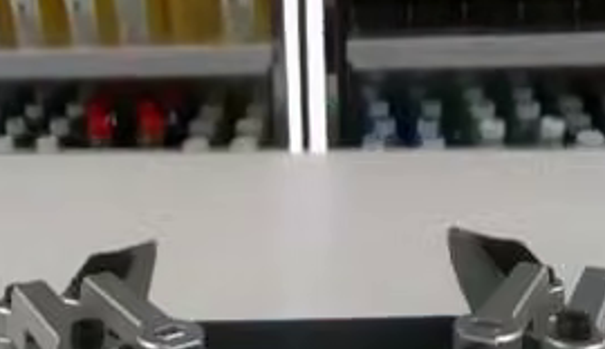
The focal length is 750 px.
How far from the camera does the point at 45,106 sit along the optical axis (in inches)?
47.70

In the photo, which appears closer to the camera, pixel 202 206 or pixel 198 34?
pixel 202 206

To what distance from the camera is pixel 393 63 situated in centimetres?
96.8

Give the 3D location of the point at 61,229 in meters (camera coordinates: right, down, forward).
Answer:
(-0.144, 0.032, 0.445)

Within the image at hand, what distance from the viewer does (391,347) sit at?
0.169 metres

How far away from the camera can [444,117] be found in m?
1.139

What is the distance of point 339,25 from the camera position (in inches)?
35.79

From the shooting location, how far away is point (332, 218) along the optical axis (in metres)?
0.446

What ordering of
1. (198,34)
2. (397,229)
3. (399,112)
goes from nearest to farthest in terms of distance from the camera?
1. (397,229)
2. (198,34)
3. (399,112)

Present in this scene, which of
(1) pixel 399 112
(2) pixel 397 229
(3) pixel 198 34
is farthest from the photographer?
(1) pixel 399 112

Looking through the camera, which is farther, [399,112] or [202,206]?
[399,112]

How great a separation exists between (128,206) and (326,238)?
0.418ft

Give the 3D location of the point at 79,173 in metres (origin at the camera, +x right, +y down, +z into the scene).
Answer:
(-0.152, -0.002, 0.504)

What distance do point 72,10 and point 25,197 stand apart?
573mm

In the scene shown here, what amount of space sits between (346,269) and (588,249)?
13.2 cm

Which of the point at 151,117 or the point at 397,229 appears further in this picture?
the point at 151,117

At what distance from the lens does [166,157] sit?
1.709ft

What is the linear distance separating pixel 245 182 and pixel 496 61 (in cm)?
58.1

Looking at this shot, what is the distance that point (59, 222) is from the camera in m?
0.450

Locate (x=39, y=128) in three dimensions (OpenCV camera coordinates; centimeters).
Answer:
(-41.1, -7.3, 114.6)

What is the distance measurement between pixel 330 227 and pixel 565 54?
2.087ft

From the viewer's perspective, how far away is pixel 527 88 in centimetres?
115.3

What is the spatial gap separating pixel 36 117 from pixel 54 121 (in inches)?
2.34
